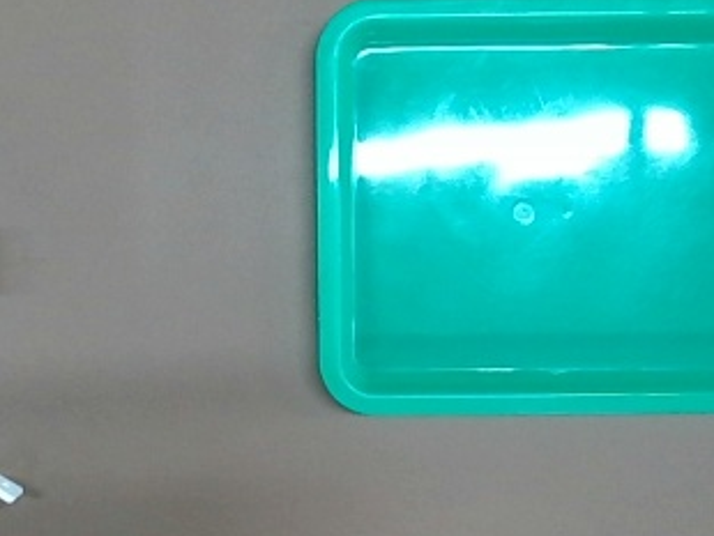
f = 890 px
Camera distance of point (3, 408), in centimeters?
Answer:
Estimated at 59.7 cm.
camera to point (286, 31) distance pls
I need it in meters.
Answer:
That's 0.597 m.
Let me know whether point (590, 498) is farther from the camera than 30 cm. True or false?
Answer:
true
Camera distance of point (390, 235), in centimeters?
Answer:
Close to 60.4 cm.
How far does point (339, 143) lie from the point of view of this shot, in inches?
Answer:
22.7 in.
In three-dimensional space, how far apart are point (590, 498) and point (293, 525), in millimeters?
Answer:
Estimated: 207 mm.
